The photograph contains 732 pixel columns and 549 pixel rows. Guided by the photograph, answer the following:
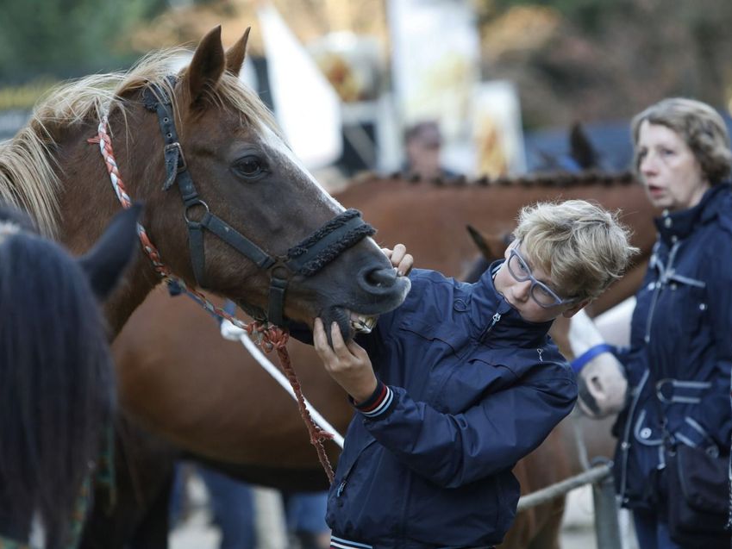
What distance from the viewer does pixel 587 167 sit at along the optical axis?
13.7 meters

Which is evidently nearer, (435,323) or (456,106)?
(435,323)

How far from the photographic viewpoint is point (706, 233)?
6.56 metres

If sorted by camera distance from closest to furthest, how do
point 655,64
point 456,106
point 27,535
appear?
point 27,535
point 456,106
point 655,64

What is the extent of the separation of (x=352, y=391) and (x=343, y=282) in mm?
609

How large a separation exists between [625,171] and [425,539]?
18.1 feet

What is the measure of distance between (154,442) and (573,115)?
43.7 meters

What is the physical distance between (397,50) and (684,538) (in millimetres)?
15096

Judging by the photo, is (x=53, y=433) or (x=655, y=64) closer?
(x=53, y=433)

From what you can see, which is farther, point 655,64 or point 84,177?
point 655,64

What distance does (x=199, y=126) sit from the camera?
538cm

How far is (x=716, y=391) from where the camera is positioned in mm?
6241

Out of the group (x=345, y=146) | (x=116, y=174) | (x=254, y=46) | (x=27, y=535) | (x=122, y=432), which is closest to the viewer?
(x=27, y=535)

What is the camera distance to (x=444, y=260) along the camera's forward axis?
872cm

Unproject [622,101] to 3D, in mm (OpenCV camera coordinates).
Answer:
(6481, -4386, 50476)

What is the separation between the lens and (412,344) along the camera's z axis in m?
4.81

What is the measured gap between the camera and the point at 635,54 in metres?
49.6

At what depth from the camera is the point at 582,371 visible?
22.6ft

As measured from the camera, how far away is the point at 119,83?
5.73 m

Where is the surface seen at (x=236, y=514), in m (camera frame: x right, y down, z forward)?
(-0.82, 1.53, 12.73)

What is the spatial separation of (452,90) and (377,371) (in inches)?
642

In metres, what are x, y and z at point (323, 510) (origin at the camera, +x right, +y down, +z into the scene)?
(-0.29, 1.60, 13.49)

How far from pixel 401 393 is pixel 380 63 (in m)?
37.7
